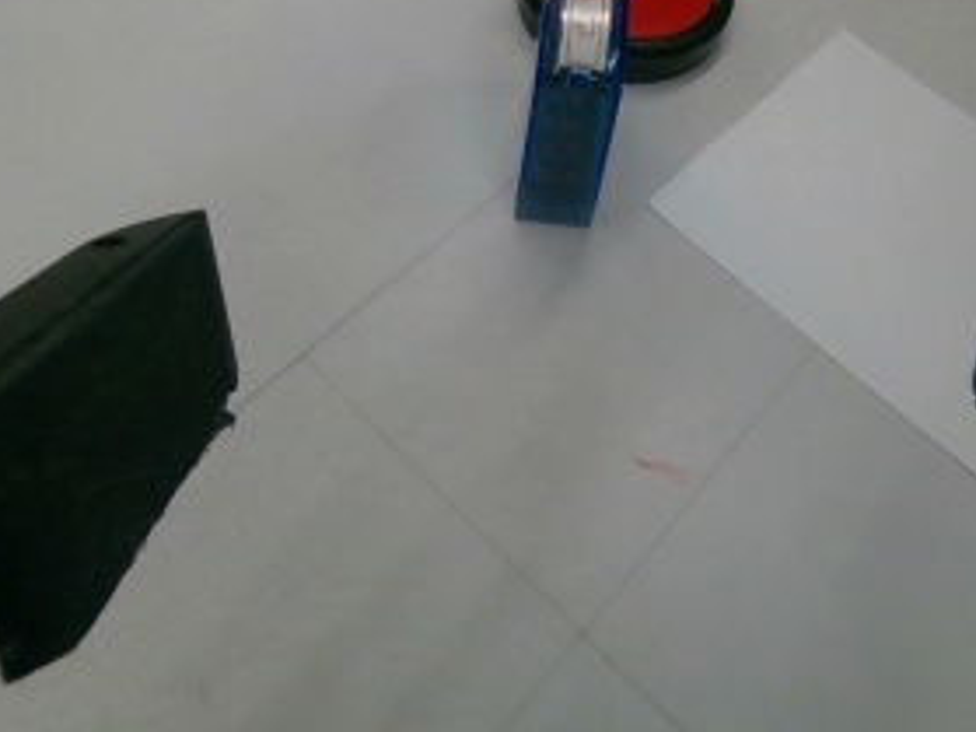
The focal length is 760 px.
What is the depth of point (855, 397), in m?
0.196
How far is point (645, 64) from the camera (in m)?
0.228
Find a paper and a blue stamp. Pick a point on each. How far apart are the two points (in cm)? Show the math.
Paper: at (935, 260), depth: about 21.8 cm
Blue stamp: at (571, 85), depth: about 16.6 cm
Offset across the image: about 11.2 cm
Depth offset = 21.8 - 16.6 = 5.2 cm
Total distance = sqrt(offset across the image^2 + depth offset^2) = sqrt(11.2^2 + 5.2^2) = 12.3 cm
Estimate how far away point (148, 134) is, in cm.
20.8
